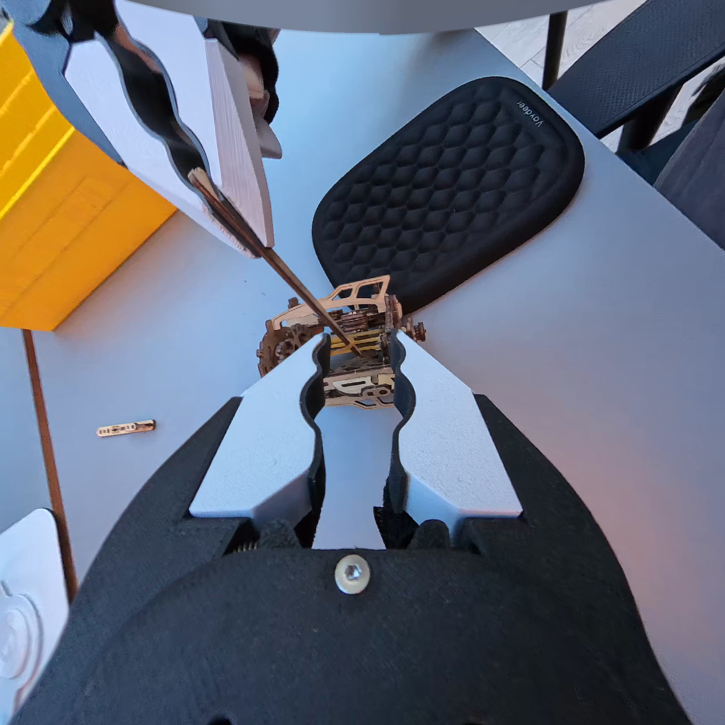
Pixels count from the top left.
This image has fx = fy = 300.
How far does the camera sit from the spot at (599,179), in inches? In this image, the depth of the spot at (599,179) is roughly 7.6 in.
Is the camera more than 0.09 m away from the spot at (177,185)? yes
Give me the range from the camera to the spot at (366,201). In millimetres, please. The distance from the camera to the spot at (366,201) is 232 mm.
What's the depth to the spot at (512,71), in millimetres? The spot at (512,71) sits 224 mm from the camera.
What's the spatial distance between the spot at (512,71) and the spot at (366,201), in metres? Measured point to point, the spot at (512,71) and the spot at (366,201) are 0.141 m apart.
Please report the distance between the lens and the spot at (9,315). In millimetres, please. The spot at (9,315) sits 330 mm from the camera.
